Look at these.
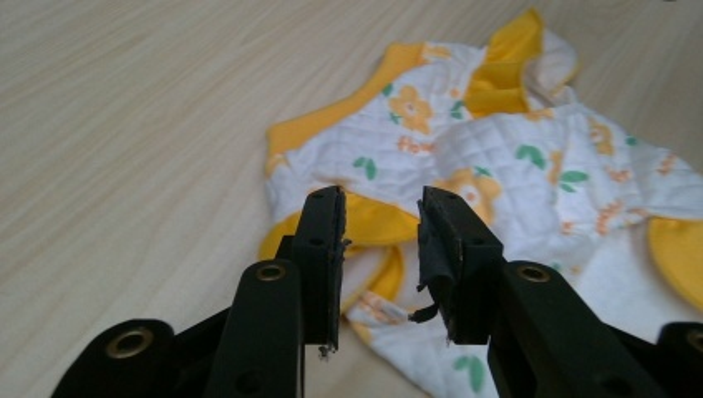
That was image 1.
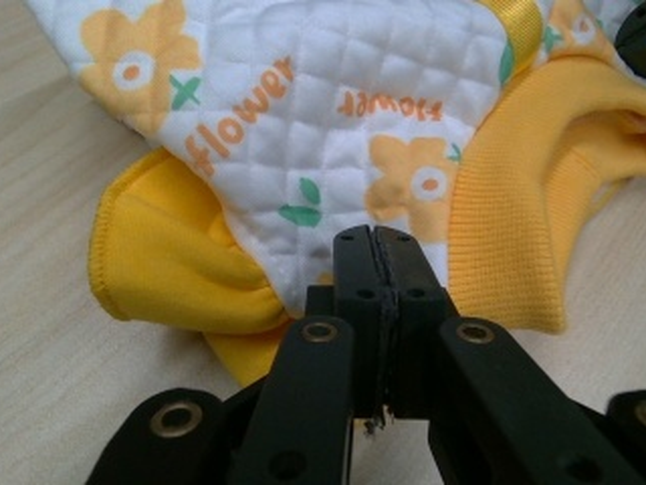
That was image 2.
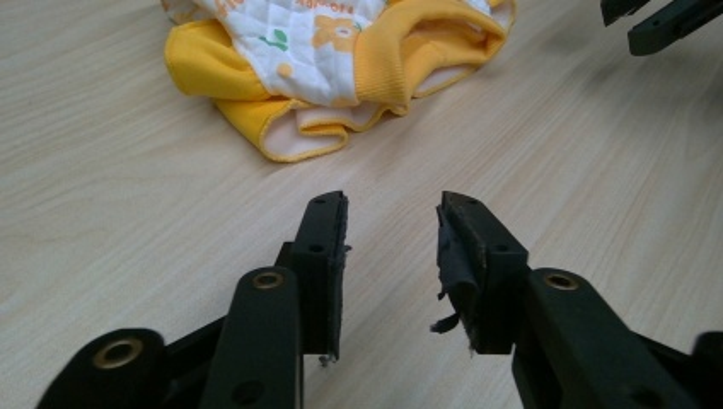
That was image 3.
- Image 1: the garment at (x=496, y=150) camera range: 17.3 centimeters
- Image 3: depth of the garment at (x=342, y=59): 16.7 centimeters
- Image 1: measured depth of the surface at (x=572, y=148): 19.0 centimeters
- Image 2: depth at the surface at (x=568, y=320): 12.9 centimeters
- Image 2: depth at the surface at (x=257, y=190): 10.4 centimeters
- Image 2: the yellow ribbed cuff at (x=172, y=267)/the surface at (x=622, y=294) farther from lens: the surface at (x=622, y=294)
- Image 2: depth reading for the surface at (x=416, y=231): 10.2 centimeters
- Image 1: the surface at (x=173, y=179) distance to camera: 19.7 centimeters
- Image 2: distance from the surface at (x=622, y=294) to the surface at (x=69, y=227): 16.9 centimeters
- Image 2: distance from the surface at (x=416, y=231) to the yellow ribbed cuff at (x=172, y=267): 5.6 centimeters
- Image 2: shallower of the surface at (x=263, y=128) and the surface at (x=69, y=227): the surface at (x=263, y=128)
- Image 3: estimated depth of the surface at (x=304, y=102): 17.1 centimeters
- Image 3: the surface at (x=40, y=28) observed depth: 19.9 centimeters
